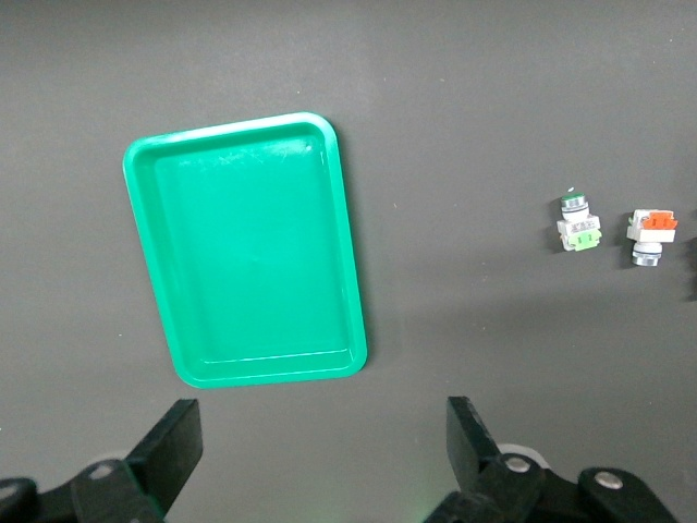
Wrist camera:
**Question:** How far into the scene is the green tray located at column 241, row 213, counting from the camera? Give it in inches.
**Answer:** Approximately 21.2 in.

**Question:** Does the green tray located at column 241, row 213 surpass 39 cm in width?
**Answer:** Nope

